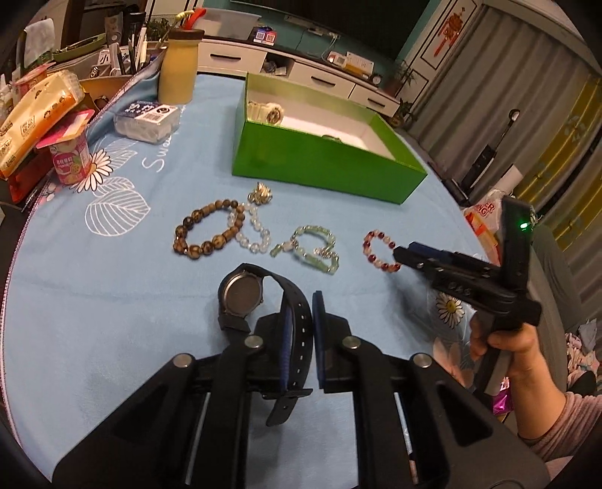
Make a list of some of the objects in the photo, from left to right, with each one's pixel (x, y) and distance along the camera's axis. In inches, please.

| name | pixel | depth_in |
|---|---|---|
| clear plastic box | [152, 122] | 8.5 |
| yellow glass jar | [178, 70] | 10.3 |
| clear bead bracelet | [262, 247] | 8.3 |
| gold hair claw clip | [262, 195] | 9.2 |
| green box | [323, 140] | 9.2 |
| red bead bracelet | [394, 267] | 10.2 |

